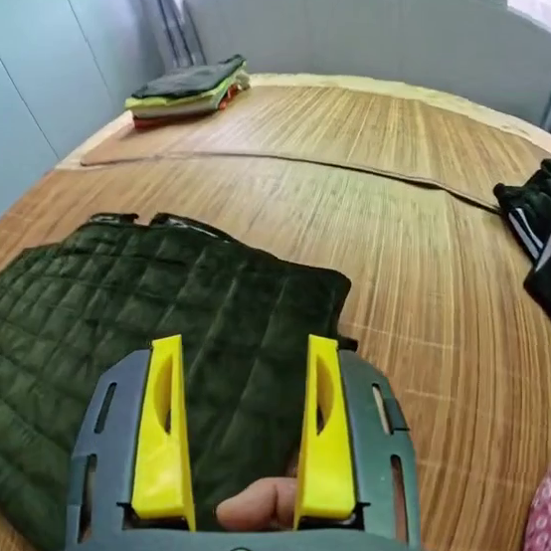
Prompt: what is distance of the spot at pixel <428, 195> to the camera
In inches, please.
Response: Close to 14.8 in.

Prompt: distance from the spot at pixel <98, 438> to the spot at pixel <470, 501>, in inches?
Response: Best guess: 9.8 in.

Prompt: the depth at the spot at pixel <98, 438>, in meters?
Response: About 0.059 m.

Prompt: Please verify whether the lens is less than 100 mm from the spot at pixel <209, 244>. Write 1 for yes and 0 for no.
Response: 0

